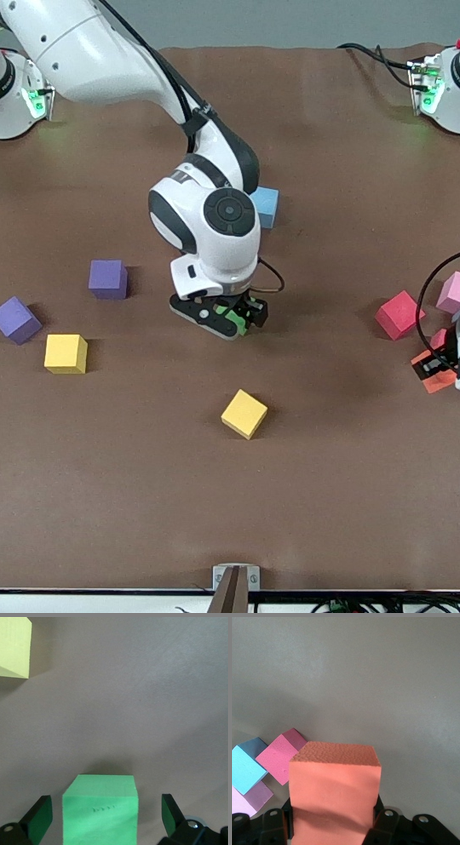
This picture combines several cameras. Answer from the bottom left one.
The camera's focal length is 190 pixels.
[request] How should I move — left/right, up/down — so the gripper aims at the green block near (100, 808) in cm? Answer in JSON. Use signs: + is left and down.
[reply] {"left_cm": 0.4, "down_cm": 0.3}
